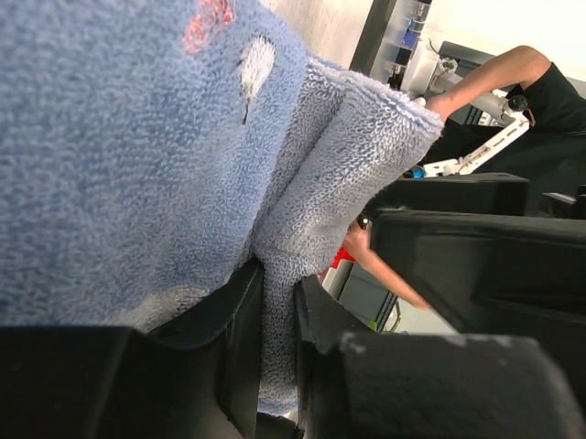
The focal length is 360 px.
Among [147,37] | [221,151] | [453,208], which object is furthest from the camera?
[453,208]

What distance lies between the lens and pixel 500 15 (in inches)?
75.67

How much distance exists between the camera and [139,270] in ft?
0.230

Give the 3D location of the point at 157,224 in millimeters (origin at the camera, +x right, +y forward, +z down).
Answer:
(-26, 69, 0)

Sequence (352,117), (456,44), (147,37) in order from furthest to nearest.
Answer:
1. (456,44)
2. (352,117)
3. (147,37)

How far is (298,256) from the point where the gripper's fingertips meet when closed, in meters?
0.035

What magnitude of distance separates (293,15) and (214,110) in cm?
6.9

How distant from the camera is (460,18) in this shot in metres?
1.987

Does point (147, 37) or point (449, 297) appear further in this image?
point (449, 297)

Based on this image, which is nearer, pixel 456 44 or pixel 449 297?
pixel 449 297

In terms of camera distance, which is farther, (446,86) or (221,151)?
(446,86)

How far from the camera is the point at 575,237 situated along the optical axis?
9.5 centimetres

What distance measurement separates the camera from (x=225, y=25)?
62mm

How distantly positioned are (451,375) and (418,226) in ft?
0.252

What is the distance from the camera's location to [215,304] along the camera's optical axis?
0.093 meters

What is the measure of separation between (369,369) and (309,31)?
137mm

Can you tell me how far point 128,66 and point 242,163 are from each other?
0.041 meters

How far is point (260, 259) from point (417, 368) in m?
0.097

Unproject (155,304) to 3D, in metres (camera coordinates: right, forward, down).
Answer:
(-0.031, 0.082, 0.018)

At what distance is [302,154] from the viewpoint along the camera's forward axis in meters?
0.111

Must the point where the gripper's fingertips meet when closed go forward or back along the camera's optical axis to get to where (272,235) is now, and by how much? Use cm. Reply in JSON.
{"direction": "back", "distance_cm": 3.5}

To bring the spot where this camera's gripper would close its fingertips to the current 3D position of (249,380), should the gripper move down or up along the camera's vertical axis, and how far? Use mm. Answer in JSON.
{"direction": "down", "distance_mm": 25}

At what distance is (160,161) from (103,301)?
0.027 m

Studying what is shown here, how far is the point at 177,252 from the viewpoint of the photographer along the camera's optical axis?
0.268 ft

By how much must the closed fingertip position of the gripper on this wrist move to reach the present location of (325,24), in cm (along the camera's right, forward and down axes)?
(2.0, 0.5, -10.3)

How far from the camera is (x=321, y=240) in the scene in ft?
0.382

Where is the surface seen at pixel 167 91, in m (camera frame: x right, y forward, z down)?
(-0.020, 0.058, -0.021)
